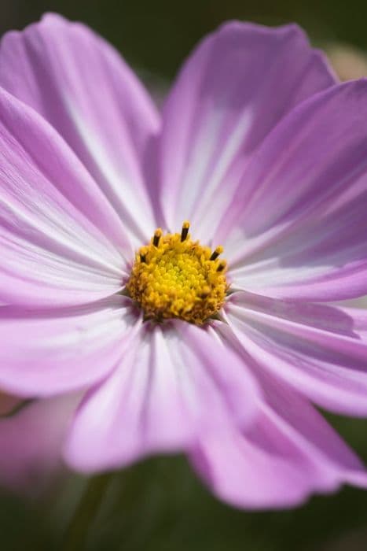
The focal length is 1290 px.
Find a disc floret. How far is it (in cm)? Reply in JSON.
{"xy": [178, 278], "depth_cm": 17.9}
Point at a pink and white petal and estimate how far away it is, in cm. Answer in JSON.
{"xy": [229, 113], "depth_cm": 19.2}
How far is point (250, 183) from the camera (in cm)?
18.4
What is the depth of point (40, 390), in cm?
14.6
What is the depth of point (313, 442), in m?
0.156
